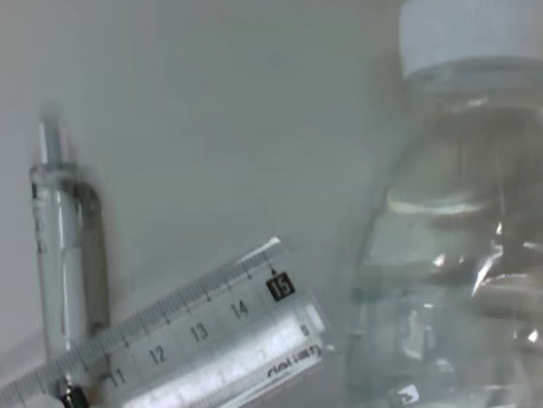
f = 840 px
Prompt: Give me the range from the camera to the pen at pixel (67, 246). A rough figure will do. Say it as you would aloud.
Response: Nineteen centimetres.

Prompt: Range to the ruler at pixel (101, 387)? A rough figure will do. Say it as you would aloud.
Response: Eighteen centimetres.

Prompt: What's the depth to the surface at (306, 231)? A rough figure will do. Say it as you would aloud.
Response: Twenty centimetres.

